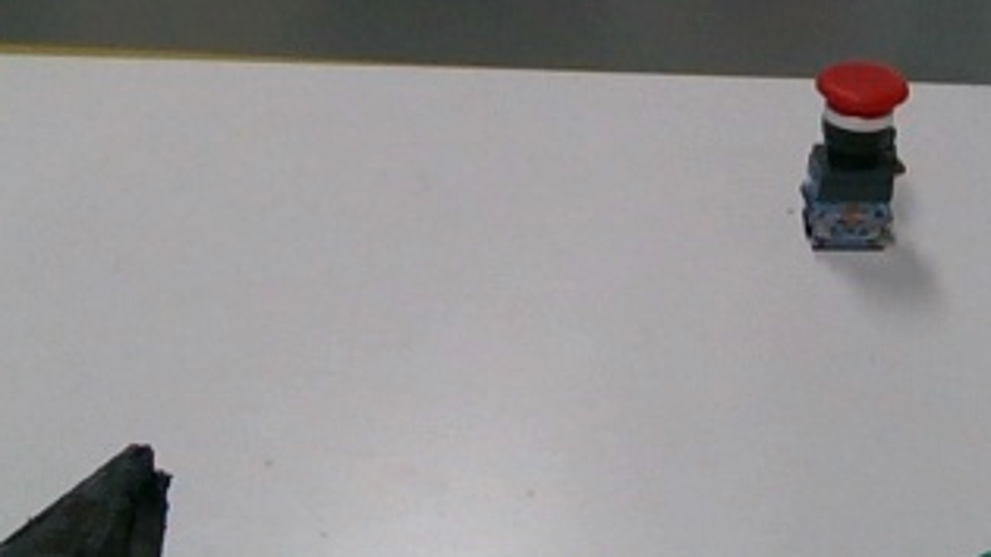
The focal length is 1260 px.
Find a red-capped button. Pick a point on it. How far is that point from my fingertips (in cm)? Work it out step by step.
Where the fingertips would meet: pixel (664, 488), depth ≈ 10.0 cm
Red-capped button: pixel (860, 89), depth ≈ 51.1 cm
Forward = object depth - fingertip depth = 51.1 - 10.0 = 41.1 cm
Right of the fingertips ≈ 11.2 cm
Down from the fingertips ≈ -7.0 cm
Total distance = √(forward² + right² + down²) = √(41.1² + 11.2² + (-7.0)²) = 43.2 cm
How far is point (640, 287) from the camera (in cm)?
51.3
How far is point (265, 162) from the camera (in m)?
0.605
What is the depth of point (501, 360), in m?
0.472
